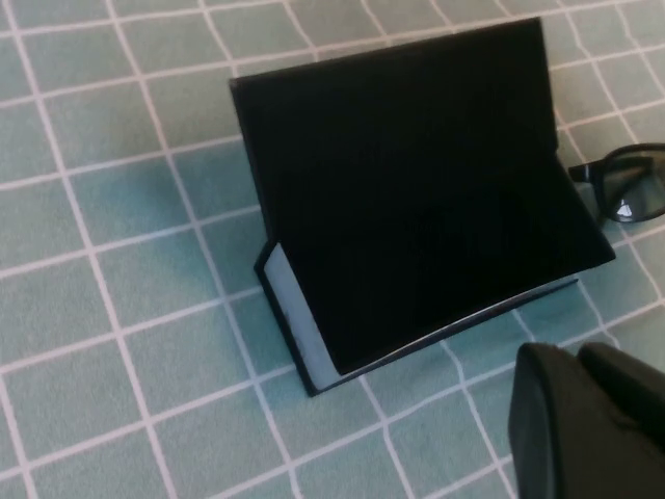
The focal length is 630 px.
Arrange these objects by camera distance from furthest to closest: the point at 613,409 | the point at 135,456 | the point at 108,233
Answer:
the point at 108,233, the point at 135,456, the point at 613,409

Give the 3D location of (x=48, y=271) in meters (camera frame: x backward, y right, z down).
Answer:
(-0.276, -0.122, 0.006)

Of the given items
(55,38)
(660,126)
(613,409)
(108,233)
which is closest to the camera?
(613,409)

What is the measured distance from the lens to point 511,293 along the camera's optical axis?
295 mm

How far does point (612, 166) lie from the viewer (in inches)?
13.79

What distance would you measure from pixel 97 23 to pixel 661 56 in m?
0.375

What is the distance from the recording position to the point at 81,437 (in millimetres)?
255

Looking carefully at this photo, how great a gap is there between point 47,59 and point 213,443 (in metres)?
0.206

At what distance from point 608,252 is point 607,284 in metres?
0.047

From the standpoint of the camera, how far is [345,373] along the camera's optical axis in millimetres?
257

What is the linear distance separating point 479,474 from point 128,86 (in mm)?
256

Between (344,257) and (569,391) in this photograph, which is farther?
(344,257)

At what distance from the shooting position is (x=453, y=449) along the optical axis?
0.966 feet

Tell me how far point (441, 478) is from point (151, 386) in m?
0.136

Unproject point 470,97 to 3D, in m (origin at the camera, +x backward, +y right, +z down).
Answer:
(-0.300, 0.067, -0.077)

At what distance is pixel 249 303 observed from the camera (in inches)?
11.62

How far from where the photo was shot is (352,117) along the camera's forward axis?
0.275 meters

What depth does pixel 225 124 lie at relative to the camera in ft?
1.078

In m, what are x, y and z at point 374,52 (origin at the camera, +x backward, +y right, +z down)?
(-0.282, 0.020, -0.092)

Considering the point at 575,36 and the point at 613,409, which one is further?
the point at 575,36

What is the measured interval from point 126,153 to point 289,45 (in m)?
0.117

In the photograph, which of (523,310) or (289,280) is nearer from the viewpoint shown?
(289,280)

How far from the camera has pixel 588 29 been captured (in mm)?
435
